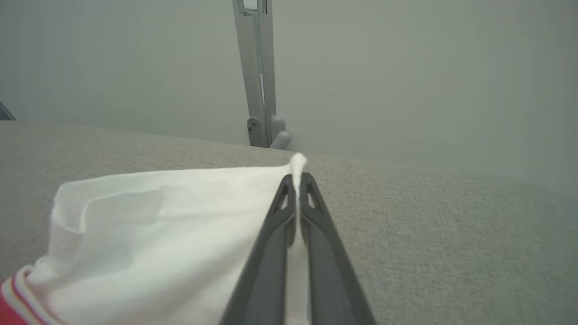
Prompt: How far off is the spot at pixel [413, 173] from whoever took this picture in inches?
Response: Along the camera's viewing axis, the spot at pixel [413, 173] is 9.6 inches out.

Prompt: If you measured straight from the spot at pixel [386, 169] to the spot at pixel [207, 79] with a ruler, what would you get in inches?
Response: The distance from the spot at pixel [386, 169] to the spot at pixel [207, 79] is 17.3 inches.

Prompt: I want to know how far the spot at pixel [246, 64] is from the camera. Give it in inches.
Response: The camera depth at the spot at pixel [246, 64] is 18.6 inches.

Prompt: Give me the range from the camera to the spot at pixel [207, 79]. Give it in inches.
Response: From the lens, the spot at pixel [207, 79] is about 19.9 inches away.

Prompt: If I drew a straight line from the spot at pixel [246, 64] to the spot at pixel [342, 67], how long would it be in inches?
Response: A string stretched from the spot at pixel [246, 64] to the spot at pixel [342, 67] would measure 7.8 inches.

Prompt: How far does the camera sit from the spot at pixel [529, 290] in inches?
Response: The spot at pixel [529, 290] has a depth from the camera of 6.0 inches.

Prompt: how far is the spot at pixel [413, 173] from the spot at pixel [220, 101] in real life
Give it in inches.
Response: The estimated distance from the spot at pixel [413, 173] to the spot at pixel [220, 101] is 17.8 inches.

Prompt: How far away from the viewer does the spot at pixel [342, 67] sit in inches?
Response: The depth of the spot at pixel [342, 67] is 17.2 inches.

